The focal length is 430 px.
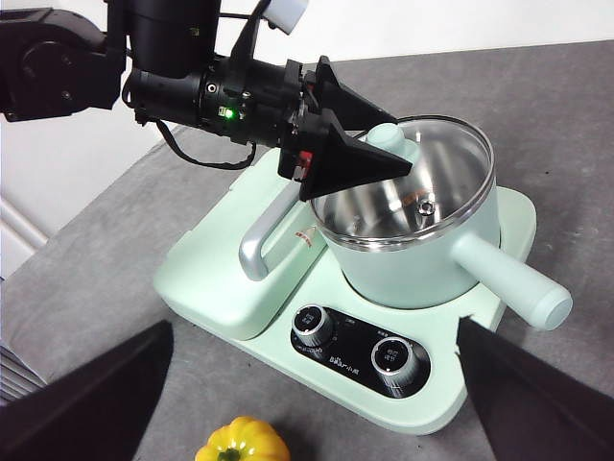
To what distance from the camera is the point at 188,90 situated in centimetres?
29.5

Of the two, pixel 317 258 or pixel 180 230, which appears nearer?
pixel 317 258

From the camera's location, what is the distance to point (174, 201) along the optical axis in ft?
2.513

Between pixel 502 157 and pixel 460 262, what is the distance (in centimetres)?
27.4

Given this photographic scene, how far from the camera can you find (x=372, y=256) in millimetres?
336

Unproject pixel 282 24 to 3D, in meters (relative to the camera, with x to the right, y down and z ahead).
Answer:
(-0.021, -0.137, 0.291)

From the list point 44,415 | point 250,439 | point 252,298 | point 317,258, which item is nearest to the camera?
point 44,415

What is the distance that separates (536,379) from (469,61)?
28.77 inches

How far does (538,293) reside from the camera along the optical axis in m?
0.269

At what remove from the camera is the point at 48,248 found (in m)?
0.819

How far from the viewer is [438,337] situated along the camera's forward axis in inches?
13.70

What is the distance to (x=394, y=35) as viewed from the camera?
0.803 meters

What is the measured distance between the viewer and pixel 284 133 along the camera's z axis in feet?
1.010

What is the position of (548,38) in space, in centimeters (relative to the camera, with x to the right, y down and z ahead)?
(35.7, -29.1, 66.3)

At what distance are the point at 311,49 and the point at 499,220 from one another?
678 mm

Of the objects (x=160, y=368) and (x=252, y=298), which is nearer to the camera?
(x=160, y=368)

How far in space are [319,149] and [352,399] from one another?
195 mm
